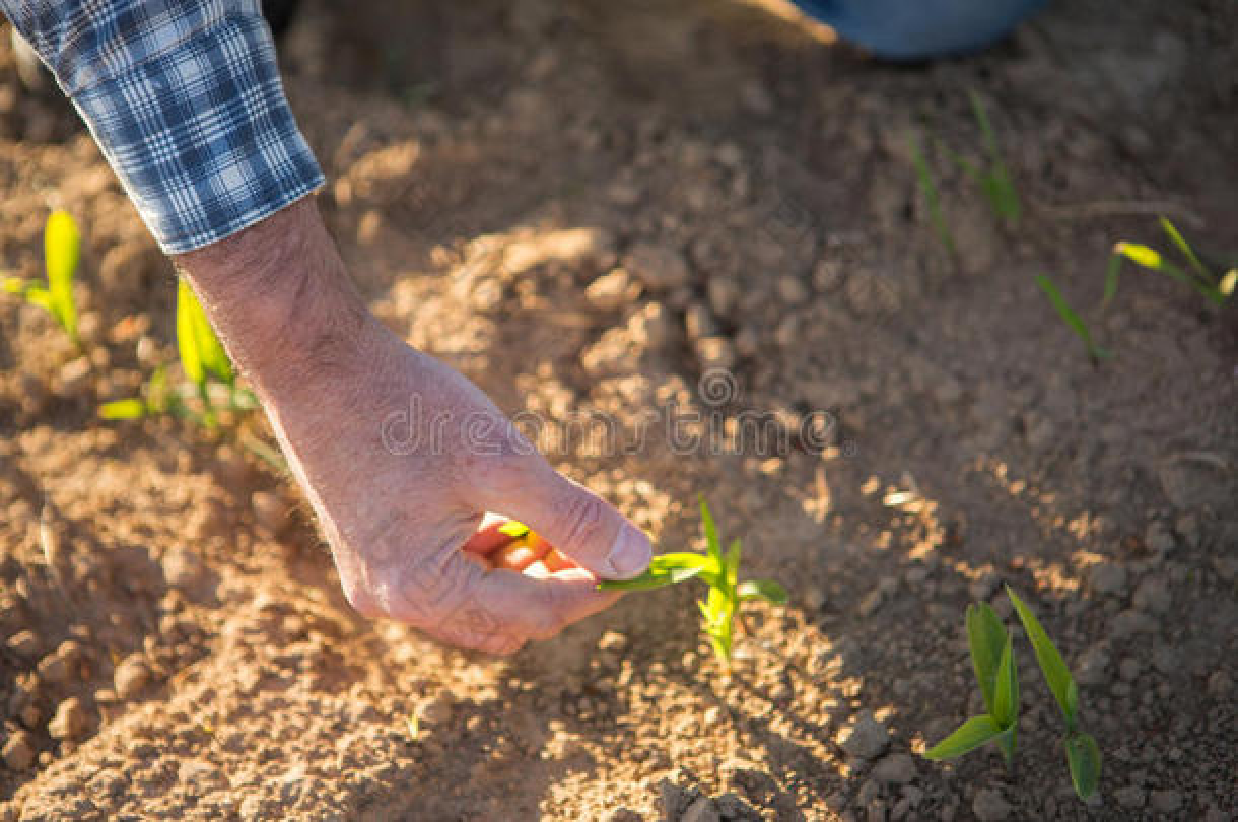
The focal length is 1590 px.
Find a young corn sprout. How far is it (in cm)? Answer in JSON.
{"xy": [1007, 695], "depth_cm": 81.2}
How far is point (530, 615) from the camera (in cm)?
85.3
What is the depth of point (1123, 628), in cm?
89.6
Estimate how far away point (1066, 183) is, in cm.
107.9
